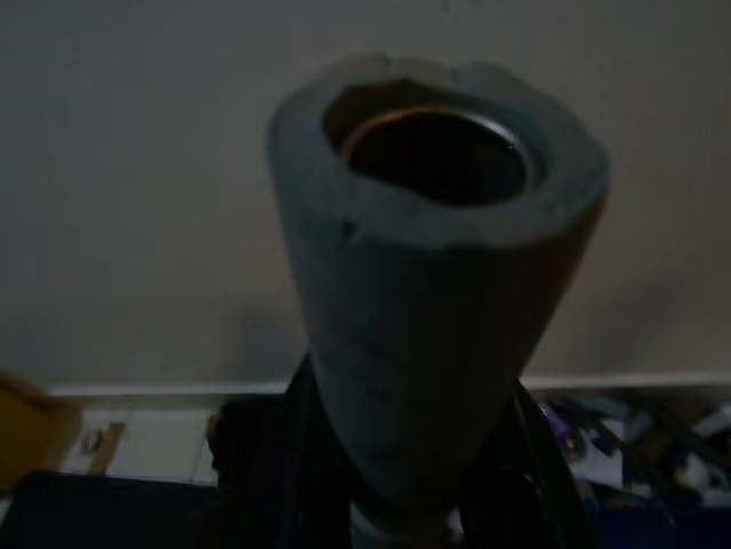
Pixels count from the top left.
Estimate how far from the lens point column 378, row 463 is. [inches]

2.5 in

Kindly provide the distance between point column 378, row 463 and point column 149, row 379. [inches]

33.7 in

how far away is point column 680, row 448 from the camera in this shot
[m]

0.601 m

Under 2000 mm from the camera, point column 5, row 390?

Yes

